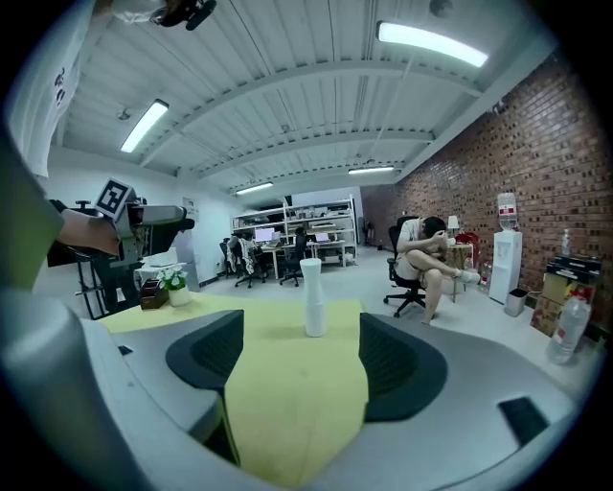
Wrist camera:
### Find a bottle. Give the pixel, then the depth in m.
313,296, 0.3 metres

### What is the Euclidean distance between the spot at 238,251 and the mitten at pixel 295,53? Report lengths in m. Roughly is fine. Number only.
No mitten visible

